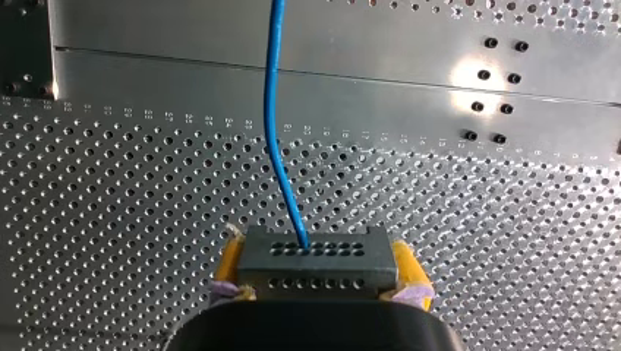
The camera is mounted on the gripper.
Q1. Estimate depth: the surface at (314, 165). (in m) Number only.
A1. 0.462

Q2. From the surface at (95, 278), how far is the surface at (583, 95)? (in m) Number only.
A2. 0.552

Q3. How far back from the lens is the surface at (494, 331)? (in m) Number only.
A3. 0.524

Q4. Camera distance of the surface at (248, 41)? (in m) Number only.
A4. 0.423

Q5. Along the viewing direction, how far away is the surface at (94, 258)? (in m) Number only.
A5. 0.494

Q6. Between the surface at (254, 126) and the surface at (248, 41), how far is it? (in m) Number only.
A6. 0.082

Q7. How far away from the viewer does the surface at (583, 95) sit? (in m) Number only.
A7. 0.440

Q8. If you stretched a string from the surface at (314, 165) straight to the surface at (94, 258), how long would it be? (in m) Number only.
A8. 0.267

